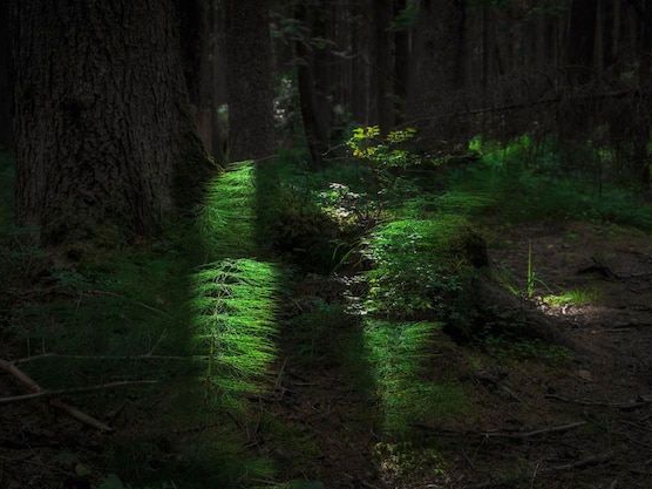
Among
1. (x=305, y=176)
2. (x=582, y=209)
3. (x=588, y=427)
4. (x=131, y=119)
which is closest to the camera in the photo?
(x=588, y=427)

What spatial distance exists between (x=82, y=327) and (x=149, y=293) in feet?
1.72

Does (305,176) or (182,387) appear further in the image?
(305,176)

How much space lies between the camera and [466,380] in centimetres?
413

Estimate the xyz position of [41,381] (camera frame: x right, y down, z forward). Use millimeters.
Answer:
(-1382, 667, 3190)

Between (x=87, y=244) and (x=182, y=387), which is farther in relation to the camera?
(x=87, y=244)

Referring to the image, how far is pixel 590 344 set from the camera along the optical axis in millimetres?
5143

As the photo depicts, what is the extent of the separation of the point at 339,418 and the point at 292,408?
0.90 ft

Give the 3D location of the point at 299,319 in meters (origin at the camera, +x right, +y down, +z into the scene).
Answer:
(-0.17, 0.49, 4.21)

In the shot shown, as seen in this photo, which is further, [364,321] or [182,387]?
[364,321]

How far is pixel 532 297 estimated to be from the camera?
20.2 ft

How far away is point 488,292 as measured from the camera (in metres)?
4.87

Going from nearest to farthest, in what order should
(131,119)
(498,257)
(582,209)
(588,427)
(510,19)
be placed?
(588,427) < (131,119) < (498,257) < (582,209) < (510,19)

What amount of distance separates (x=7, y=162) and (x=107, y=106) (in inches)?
331

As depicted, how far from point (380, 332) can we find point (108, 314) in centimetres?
150

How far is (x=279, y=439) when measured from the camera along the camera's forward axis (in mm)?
3389

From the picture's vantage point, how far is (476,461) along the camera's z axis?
350 centimetres

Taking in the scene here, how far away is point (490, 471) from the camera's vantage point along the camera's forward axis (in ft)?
11.1

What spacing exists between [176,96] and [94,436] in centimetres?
278

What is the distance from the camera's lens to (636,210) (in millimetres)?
9519

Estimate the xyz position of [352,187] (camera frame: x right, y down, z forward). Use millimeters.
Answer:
(238, -517, 5832)

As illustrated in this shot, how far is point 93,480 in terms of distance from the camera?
277cm

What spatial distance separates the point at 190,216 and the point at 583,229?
20.1 ft
